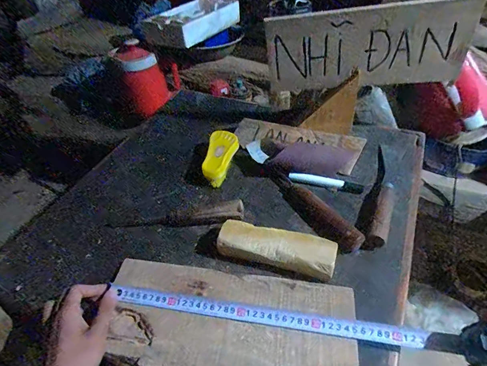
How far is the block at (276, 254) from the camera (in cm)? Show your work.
Edges: (219, 232), (335, 262)
Physical size across the view ≈ 18.2 cm
Size in pixels = sqrt((335 - 219)^2 + (262 - 232)^2) = 120 px
Focal length ≈ 320 px
Depth = focal length * physical size / size in pixels = 320 * 18.2 / 120 = 48.5 cm
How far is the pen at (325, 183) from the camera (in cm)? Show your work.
Edges: (288, 176), (363, 190)
Physical size across the view ≈ 14.5 cm
Size in pixels = sqrt((363 - 288)^2 + (190 - 176)^2) = 76 px
Depth = focal length * physical size / size in pixels = 320 * 14.5 / 76 = 61.1 cm
